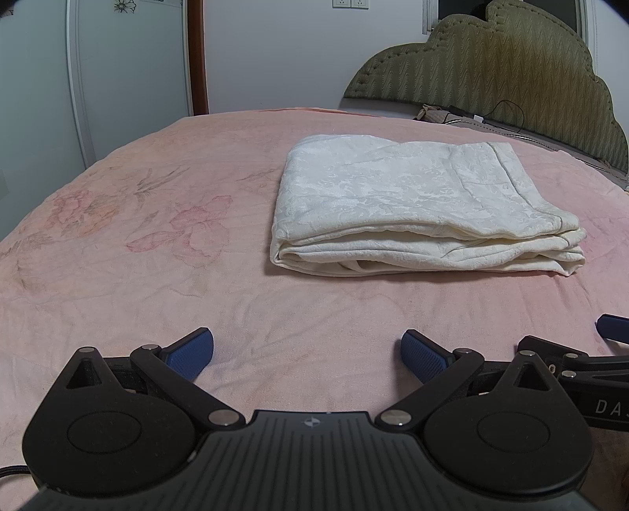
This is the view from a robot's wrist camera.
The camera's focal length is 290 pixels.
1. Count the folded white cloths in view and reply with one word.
One
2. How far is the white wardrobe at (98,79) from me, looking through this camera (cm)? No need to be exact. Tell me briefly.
59 centimeters from the camera.
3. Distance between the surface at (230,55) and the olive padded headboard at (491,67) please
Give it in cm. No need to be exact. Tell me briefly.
About 129 centimeters.
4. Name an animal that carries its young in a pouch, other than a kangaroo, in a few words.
a wombat
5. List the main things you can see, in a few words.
folded white cloth, pink bedspread, headboard, sliding doors, black gripper, wall switches
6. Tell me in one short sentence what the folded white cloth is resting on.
The folded white cloth is on the bed.
